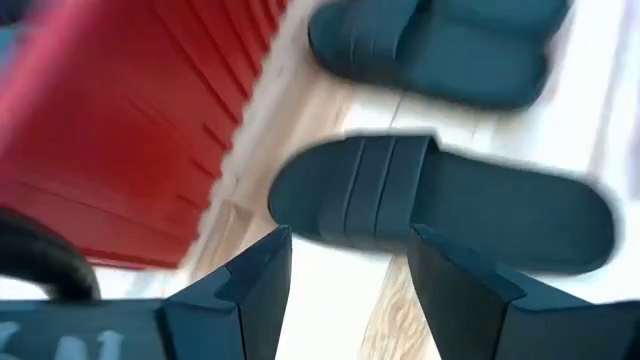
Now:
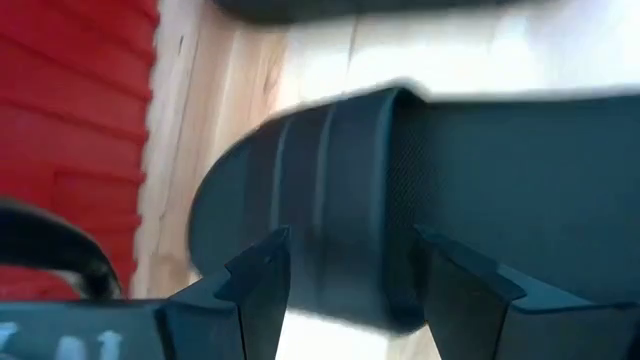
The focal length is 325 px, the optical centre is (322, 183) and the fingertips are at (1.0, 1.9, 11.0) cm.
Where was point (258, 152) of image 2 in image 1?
[333, 155]
